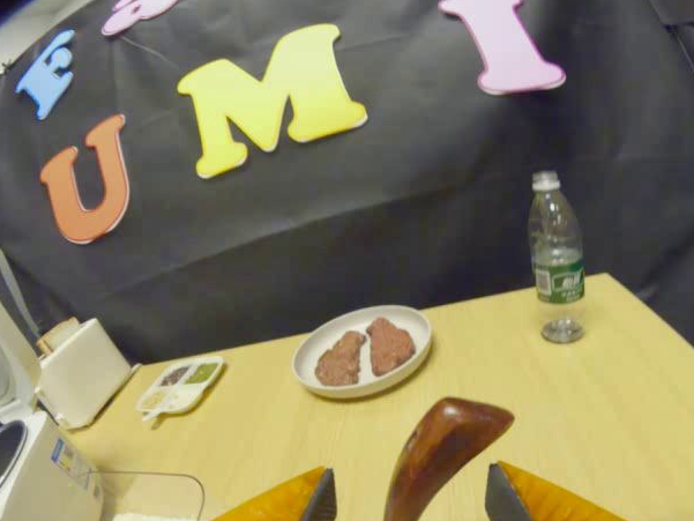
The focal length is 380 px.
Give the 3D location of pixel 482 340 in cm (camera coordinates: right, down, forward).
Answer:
(17.4, 11.4, 44.2)

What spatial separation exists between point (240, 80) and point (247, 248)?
40.3cm

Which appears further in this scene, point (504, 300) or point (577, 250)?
point (504, 300)

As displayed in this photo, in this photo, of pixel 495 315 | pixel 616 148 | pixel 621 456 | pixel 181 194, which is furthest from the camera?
pixel 181 194

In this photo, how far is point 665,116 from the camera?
49.8 centimetres

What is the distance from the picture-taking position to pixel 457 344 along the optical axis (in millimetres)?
451

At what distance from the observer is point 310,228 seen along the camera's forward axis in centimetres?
68.1

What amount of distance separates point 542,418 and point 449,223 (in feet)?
1.444

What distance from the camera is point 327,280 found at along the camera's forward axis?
69.9 centimetres

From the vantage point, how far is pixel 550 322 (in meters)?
0.386

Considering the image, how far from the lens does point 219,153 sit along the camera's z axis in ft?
2.251

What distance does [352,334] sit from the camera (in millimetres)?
549

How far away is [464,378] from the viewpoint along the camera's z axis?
1.242 feet

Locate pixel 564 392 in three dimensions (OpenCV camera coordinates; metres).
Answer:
(0.214, 0.142, 0.298)

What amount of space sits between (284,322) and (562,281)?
0.536 m

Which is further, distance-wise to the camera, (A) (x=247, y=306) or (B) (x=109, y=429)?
(A) (x=247, y=306)

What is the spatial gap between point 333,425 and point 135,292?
639 millimetres

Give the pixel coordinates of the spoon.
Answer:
[413, 505]
